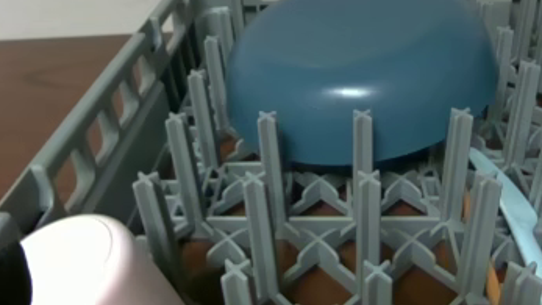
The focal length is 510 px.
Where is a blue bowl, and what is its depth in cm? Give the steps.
Position in the image: (374, 44)
Edge pixels: (229, 96), (490, 44)
Apparent span = √((490 − 229)² + (96 − 44)²) = 266 px
Physical span ≈ 17.3 cm
Depth = focal length × physical span ÷ apparent span = 510 × 17.3 ÷ 266 = 33.2 cm
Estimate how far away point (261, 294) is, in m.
0.27
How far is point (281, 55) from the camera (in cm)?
32.7
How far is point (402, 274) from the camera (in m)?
0.28
